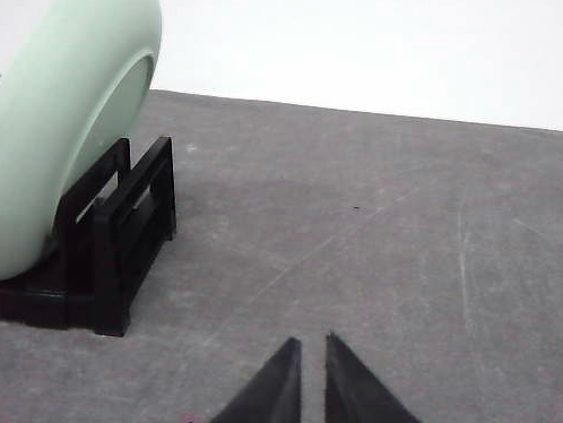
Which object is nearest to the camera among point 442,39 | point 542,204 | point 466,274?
point 466,274

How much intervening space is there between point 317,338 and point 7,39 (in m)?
0.618

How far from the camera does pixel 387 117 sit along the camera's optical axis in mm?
692

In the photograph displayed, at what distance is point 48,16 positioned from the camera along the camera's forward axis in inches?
8.68

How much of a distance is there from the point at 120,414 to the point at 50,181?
116 mm

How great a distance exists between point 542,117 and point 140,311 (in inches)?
23.66

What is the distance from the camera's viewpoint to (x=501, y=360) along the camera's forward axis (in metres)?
0.298

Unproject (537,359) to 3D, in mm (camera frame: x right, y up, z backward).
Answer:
(156, -90, -301)

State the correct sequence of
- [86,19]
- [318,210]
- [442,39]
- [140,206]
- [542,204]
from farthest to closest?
[442,39] → [542,204] → [318,210] → [140,206] → [86,19]

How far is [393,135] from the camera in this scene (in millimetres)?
634

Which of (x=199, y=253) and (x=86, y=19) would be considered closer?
(x=86, y=19)

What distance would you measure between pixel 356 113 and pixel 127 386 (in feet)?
1.695

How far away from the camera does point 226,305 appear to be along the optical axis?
327 millimetres

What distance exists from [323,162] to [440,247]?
0.585ft

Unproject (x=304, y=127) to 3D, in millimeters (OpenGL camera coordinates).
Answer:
(29, 104, -634)

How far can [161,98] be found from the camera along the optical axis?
0.680 m

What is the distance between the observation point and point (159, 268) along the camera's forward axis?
0.359 metres

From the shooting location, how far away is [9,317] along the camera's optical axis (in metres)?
0.301

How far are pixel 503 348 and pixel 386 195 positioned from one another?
0.680 feet

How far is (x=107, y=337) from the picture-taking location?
29.7cm

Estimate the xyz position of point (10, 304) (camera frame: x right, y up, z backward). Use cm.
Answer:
(-15.2, -5.3, -29.7)

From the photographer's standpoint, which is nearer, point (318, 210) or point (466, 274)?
point (466, 274)

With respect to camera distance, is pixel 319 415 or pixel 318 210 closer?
pixel 319 415
